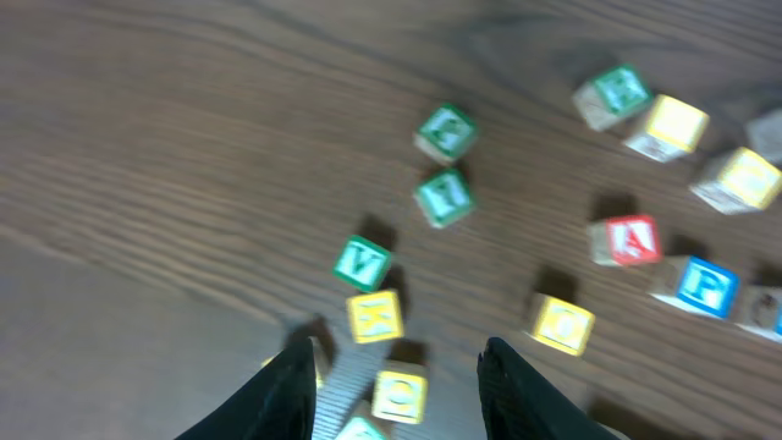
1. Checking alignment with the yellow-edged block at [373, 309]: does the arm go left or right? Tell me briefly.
Should be left.
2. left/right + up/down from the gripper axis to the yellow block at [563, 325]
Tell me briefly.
Move the gripper 0.110m right and 0.100m down.
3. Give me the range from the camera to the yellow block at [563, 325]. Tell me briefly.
0.254m, roughly.
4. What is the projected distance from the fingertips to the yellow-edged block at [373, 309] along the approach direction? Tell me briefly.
Around 0.138m to go.
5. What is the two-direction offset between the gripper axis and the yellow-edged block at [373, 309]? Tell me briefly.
It's 0.013m left and 0.095m down in the gripper's frame.
